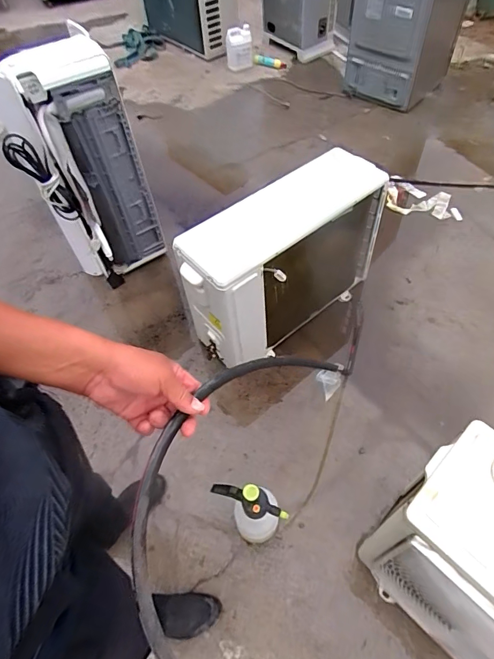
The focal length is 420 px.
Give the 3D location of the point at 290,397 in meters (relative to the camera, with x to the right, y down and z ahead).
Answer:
(0.166, 0.257, 1.577)

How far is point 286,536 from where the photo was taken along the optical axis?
1.328m

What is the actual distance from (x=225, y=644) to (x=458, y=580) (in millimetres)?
727

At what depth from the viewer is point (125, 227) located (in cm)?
184.2

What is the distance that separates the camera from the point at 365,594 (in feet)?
3.994

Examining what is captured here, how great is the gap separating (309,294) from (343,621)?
1.091 m

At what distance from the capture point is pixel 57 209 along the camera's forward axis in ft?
5.312

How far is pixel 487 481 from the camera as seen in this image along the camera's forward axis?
32.81 inches

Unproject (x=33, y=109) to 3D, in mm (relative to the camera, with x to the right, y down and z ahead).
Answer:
(-707, -731, 1412)

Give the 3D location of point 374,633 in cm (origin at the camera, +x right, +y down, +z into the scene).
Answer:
(36.3, 86.1, 117.2)

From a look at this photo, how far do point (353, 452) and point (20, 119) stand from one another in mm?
1604

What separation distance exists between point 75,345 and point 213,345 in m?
1.119

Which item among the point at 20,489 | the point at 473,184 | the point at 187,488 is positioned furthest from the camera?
the point at 473,184

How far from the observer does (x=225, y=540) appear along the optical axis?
1321 mm

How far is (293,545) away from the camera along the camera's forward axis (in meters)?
1.313

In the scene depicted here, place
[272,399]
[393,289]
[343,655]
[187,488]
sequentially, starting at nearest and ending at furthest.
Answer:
[343,655], [187,488], [272,399], [393,289]

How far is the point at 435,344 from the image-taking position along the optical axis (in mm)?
1700

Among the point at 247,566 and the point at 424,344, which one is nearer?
the point at 247,566

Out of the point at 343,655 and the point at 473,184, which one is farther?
the point at 473,184

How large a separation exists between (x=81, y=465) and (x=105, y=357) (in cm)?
18.5

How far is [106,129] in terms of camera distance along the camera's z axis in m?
1.557

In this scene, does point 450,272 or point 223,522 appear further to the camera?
point 450,272

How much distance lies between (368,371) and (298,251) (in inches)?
22.81
